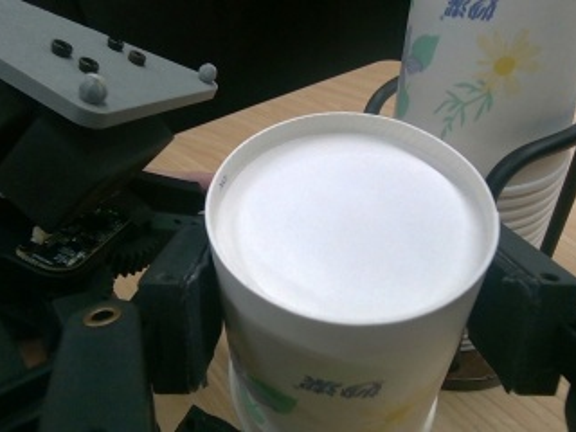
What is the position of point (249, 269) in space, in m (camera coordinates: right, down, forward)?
(-0.007, 0.009, 0.069)

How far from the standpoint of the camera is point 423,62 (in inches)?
5.17

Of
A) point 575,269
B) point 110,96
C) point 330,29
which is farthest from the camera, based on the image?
point 330,29

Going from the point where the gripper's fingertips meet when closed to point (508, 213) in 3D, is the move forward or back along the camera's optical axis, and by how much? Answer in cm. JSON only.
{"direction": "forward", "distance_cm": 3.0}

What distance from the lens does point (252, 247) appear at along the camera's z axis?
0.236 ft

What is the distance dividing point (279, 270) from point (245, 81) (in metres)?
1.304

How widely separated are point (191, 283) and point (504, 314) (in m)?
0.059

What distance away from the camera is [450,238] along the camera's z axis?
7.1 cm

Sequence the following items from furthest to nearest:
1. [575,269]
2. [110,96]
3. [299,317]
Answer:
[575,269]
[110,96]
[299,317]

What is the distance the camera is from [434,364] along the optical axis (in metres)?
0.073

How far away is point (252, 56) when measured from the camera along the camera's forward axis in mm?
1261

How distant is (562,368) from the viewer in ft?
0.223

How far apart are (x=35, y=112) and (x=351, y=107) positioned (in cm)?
46.1

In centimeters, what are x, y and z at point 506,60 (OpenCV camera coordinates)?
(6.7, -4.7, 11.5)

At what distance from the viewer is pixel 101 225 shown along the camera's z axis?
0.416ft

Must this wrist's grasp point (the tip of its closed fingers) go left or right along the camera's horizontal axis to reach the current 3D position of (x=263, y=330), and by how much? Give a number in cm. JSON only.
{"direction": "left", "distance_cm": 1.8}

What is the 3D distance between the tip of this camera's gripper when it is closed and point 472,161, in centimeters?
6.1

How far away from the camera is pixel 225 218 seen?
76 mm

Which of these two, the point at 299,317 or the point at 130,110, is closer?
the point at 299,317

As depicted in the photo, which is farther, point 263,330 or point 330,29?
point 330,29

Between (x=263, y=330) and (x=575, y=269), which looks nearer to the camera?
(x=263, y=330)

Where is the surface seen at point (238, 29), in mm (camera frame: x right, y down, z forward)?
(-150, -569, 1198)

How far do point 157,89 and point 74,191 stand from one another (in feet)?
0.109

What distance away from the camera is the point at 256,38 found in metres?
1.243

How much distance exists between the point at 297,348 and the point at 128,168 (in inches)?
2.66

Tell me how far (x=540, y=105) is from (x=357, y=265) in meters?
0.096

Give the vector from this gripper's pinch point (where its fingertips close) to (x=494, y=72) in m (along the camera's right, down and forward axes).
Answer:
(0.050, -0.051, 0.006)
